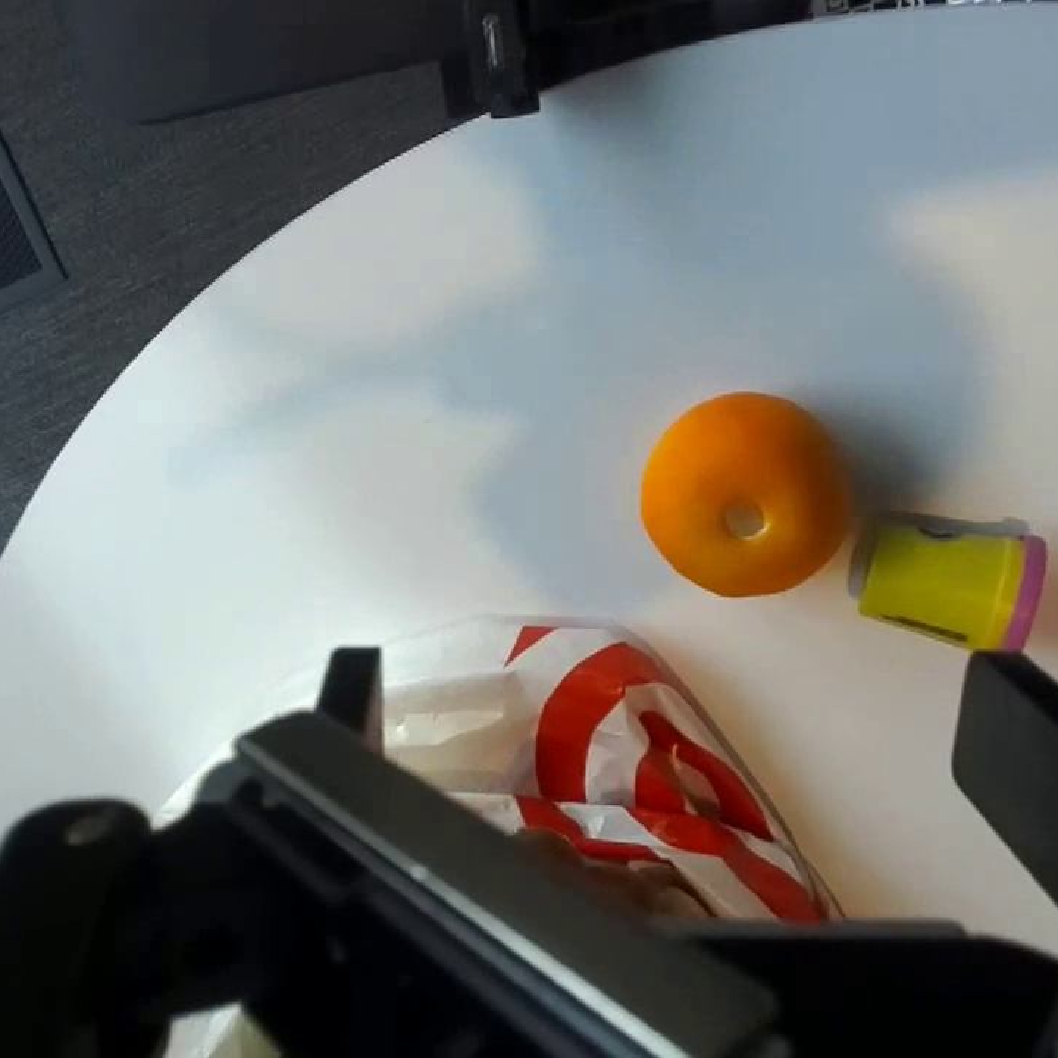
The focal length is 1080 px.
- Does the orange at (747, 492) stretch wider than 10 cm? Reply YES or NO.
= NO
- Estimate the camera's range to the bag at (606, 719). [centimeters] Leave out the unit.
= 41.5
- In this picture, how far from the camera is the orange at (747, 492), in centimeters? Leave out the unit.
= 38.2
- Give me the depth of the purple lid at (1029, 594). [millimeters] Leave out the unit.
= 364
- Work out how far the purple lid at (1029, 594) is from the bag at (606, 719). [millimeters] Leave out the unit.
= 154
